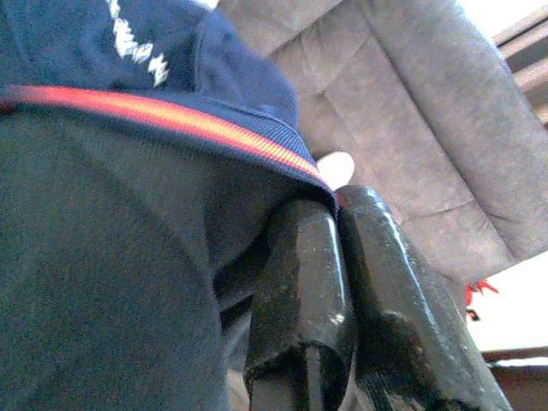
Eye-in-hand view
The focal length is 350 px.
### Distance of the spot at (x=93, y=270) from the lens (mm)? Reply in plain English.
Along the camera's viewing axis, the spot at (x=93, y=270) is 77mm out.

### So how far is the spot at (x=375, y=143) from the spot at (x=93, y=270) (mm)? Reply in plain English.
The distance from the spot at (x=375, y=143) to the spot at (x=93, y=270) is 851mm.

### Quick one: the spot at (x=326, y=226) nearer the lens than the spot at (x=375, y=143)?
yes

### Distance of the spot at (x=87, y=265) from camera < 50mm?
no

